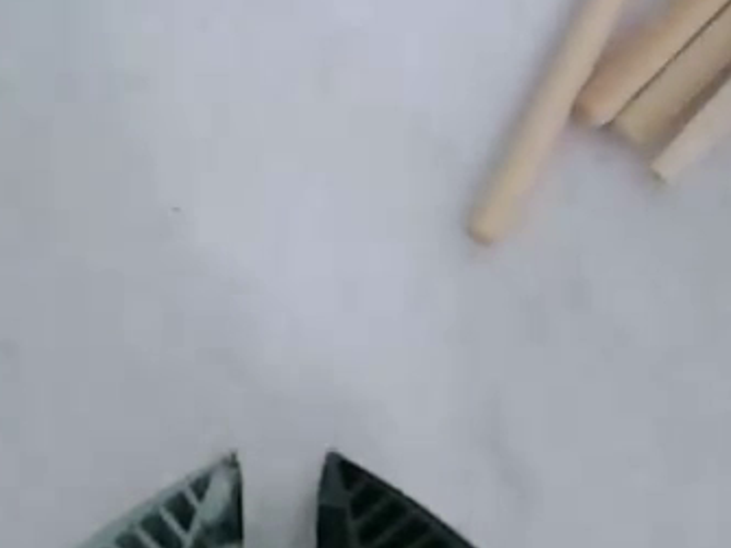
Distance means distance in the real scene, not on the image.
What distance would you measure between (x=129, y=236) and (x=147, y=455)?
1.46 inches

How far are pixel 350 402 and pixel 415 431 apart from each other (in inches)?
0.45

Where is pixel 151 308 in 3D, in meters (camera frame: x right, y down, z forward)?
(-0.036, 0.006, 0.165)

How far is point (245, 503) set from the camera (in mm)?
160

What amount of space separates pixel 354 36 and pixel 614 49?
40mm

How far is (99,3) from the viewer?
0.551 ft

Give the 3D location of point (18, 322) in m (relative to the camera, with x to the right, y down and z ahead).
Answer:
(-0.060, 0.008, 0.168)

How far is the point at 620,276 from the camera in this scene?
0.15 metres

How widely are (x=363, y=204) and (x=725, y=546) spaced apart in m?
0.07

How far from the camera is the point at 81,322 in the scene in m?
0.17

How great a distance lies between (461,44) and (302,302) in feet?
0.16

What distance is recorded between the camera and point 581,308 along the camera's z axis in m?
0.16

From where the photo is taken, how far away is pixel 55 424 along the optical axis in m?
0.17

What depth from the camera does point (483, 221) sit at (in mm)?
156

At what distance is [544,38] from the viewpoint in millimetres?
158

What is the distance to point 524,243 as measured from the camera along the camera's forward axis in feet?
0.52

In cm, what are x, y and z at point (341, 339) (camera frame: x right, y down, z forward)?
(-0.4, 1.1, 16.1)
